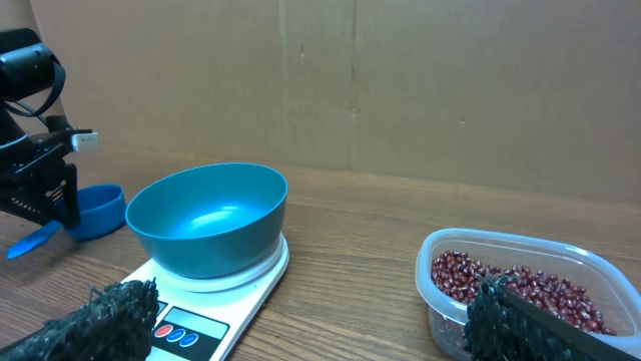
1. Need to align with the white square scale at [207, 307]: what's my horizontal and vertical correction in inches?
left by 4.2 inches; down by 6.7 inches
2. If the end effector travels 3 inches straight along where it's pointed, does it stop short of the white square scale?
yes
3. Tell me how much farther the gripper must advance to line up with the deep blue round bowl at [205, 216]. Answer in inches.
approximately 11.4 inches
4. Relative to the hand, does the deep blue round bowl at [205, 216] fall on the left or right?
left
